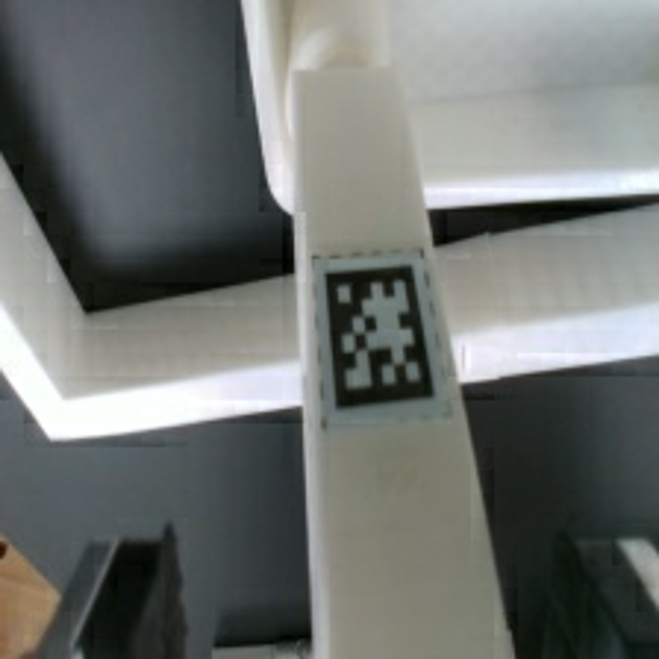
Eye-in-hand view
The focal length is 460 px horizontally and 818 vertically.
Q1. What's the distance from my viewpoint to point x=566, y=378 in millimetres? Roughly is fine. Digits only.
A1. 257

Q2. Work out how far point x=372, y=275 is from the camera's viewpoint. (in millimetres) Roughly is fine. Digits only.
A2. 101

Q3. how far is point x=372, y=275 from point x=566, y=378 in real life
(in millimetres) Roughly is fine. Digits only.
A3. 198

